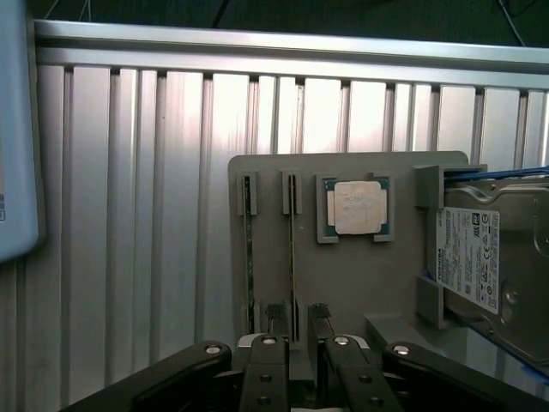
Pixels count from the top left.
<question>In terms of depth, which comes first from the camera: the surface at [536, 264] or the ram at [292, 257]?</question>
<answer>the surface at [536, 264]</answer>
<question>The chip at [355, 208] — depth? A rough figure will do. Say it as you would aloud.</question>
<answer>twenty-eight centimetres</answer>
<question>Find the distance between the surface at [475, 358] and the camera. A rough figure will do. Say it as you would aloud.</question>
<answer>thirty-one centimetres</answer>
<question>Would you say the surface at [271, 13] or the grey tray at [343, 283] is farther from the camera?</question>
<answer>the surface at [271, 13]</answer>
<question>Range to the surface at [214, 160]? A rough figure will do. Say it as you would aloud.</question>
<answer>twenty-nine centimetres</answer>
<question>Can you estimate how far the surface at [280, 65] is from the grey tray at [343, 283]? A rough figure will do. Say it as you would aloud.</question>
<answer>twenty centimetres</answer>
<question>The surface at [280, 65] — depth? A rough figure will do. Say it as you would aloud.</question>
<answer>twenty-nine centimetres</answer>
